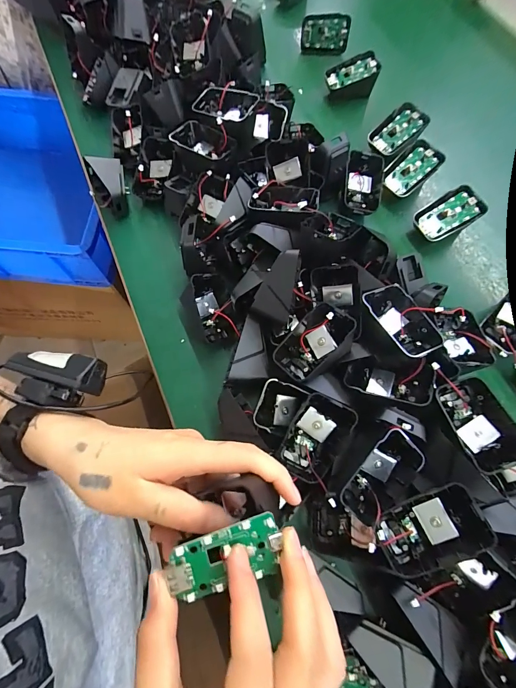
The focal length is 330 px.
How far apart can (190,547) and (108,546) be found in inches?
8.30

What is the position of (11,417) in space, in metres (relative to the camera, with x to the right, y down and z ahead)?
(-0.181, 0.054, 0.241)

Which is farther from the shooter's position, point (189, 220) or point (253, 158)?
point (253, 158)

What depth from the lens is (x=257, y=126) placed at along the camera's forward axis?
1.309 ft

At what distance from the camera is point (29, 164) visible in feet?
2.691

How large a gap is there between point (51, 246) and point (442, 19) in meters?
0.857

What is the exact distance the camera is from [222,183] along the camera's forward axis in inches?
14.36

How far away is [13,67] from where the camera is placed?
80.7cm

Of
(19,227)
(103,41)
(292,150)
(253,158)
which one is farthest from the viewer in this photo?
(19,227)

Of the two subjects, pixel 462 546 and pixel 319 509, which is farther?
pixel 319 509

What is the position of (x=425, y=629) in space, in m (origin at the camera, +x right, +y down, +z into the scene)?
(0.119, 0.204, 0.234)

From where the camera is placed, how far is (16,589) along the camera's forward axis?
21.0 cm

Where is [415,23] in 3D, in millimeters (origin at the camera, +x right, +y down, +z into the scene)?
(318, -647, 660)

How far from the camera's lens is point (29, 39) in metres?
0.796

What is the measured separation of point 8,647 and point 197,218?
33.4 cm

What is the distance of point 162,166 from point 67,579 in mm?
419

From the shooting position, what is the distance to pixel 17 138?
787 millimetres

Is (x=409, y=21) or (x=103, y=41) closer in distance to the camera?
(x=103, y=41)

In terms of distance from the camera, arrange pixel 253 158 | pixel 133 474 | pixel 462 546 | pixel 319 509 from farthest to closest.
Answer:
pixel 253 158, pixel 319 509, pixel 462 546, pixel 133 474

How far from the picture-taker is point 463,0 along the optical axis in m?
0.606

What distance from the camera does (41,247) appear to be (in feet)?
1.905

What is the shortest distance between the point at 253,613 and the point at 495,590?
21.4 centimetres
